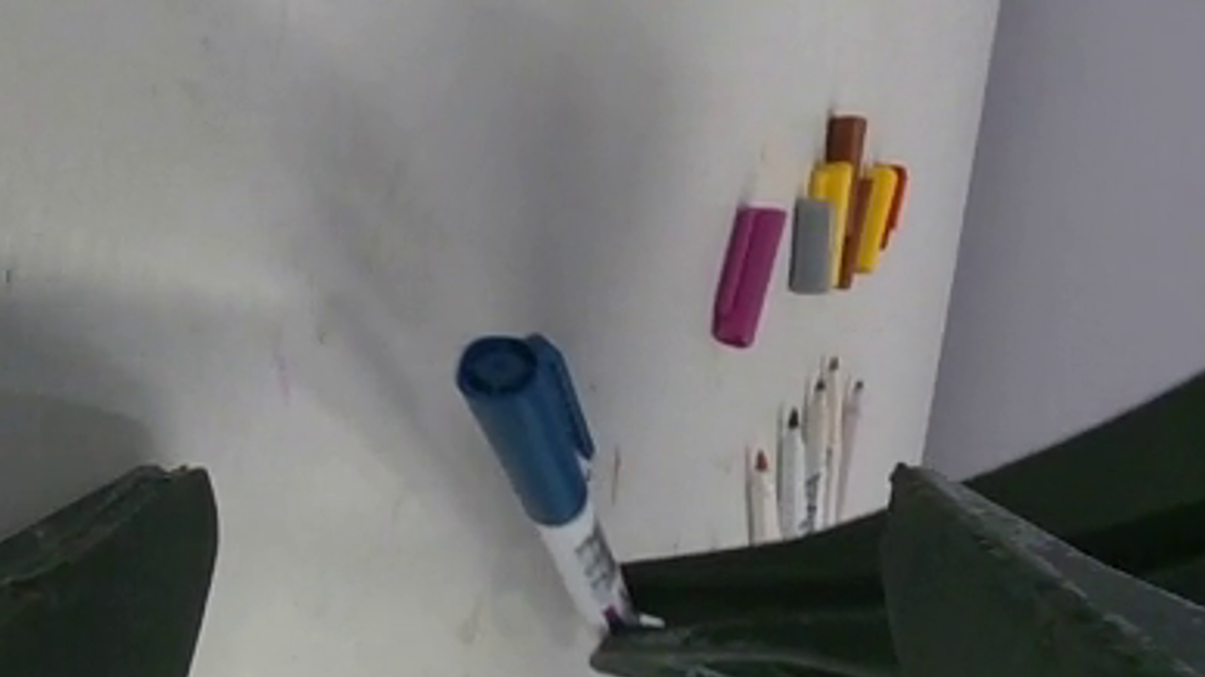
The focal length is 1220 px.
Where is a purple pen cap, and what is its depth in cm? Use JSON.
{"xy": [762, 225], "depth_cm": 34.3}
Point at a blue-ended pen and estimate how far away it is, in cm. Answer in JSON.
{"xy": [513, 380], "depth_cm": 16.5}
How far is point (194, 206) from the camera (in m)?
0.151
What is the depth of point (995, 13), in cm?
71.6
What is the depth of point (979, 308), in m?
0.758
